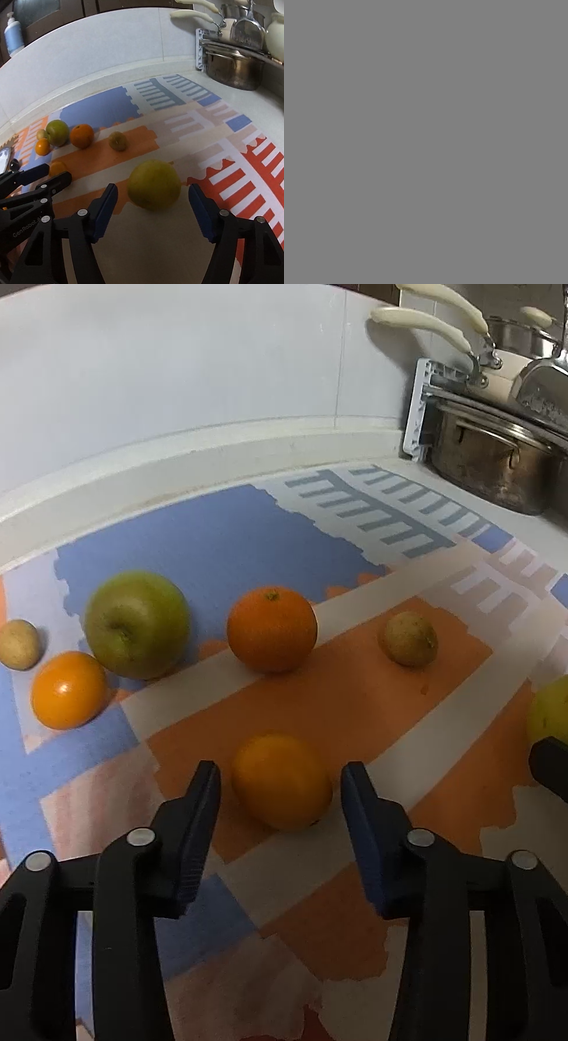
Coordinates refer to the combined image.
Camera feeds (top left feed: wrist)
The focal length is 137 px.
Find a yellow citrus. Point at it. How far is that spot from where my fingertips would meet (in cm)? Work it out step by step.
Where the fingertips would meet: pixel (154, 186), depth ≈ 12.9 cm
Yellow citrus: pixel (153, 184), depth ≈ 10.5 cm
Ahead = object depth - fingertip depth = 10.5 - 12.9 = -2.4 cm
Right of the fingertips ≈ 0.0 cm
Down from the fingertips ≈ -0.9 cm
Straight-line distance = sqrt(ahead^2 + right^2 + down^2) = sqrt((-2.4)^2 + 0.0^2 + (-0.9)^2) = 2.6 cm
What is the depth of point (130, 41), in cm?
30.3
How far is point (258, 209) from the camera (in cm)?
10.9
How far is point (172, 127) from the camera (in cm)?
21.2
